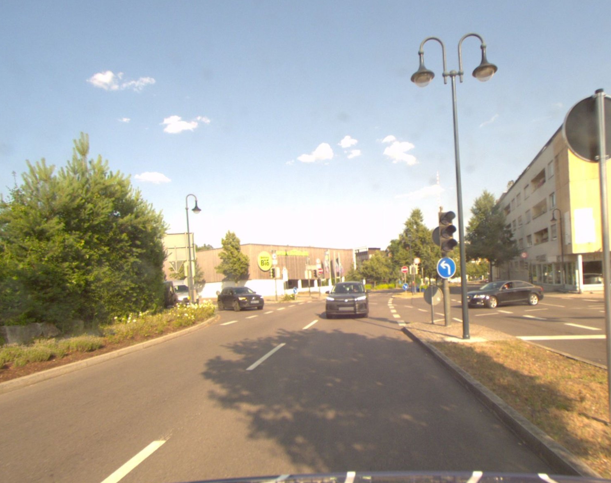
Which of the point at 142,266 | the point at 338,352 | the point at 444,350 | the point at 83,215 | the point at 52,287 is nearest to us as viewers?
the point at 444,350

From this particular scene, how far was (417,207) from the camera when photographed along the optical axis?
174ft

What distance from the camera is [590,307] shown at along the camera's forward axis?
16.8 meters

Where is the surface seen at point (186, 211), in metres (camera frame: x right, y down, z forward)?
(-6.53, -1.55, 22.53)

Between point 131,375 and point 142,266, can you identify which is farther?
point 142,266

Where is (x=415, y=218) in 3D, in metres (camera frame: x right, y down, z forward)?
(15.64, -3.03, 51.30)

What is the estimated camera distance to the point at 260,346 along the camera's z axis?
1010 cm

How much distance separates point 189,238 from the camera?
22533mm

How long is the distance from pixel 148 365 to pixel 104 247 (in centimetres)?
850

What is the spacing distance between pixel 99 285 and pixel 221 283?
49040 millimetres

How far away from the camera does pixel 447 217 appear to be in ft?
32.5

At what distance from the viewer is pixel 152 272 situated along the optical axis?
21.1 metres

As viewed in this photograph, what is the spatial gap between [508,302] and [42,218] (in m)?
19.8

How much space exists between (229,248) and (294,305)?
29246 millimetres

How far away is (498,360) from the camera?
6.40 meters

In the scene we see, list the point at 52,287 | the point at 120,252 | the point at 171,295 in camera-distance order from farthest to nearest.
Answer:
the point at 171,295 → the point at 120,252 → the point at 52,287

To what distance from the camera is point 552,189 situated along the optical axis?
3109 cm

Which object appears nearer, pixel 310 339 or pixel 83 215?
pixel 310 339

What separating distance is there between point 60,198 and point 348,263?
224 feet

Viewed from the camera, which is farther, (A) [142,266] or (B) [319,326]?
(A) [142,266]

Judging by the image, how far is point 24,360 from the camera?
7488 mm

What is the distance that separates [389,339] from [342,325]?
440 centimetres

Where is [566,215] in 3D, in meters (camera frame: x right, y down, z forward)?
(20.46, -2.05, 27.22)
